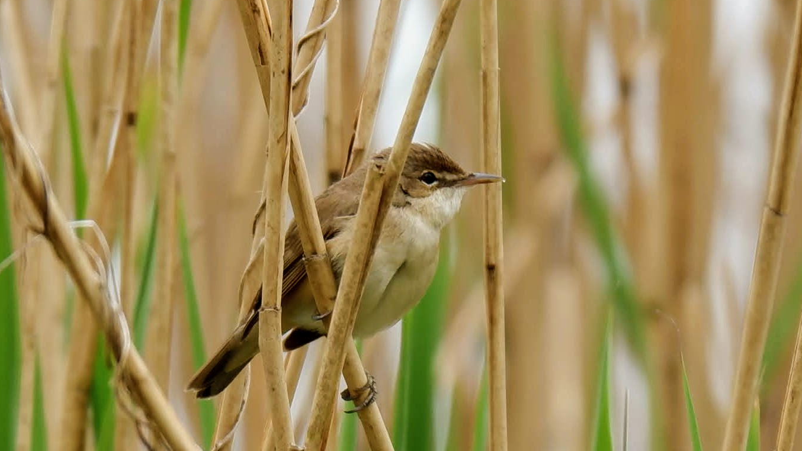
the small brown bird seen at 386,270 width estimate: 4.6 centimeters
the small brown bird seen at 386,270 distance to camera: 53.4 centimeters
